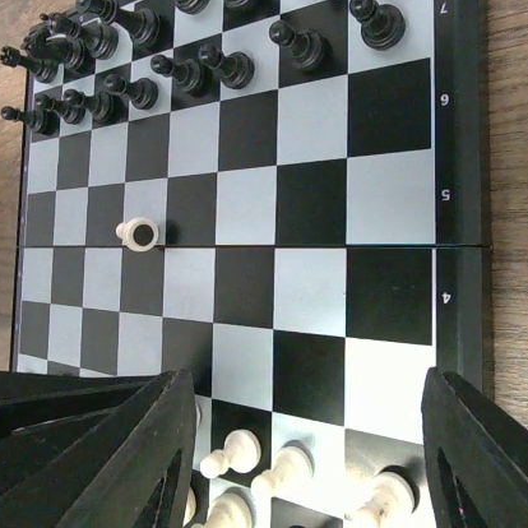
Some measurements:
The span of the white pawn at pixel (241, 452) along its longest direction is 2 centimetres.
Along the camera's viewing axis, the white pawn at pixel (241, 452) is 19 centimetres out.
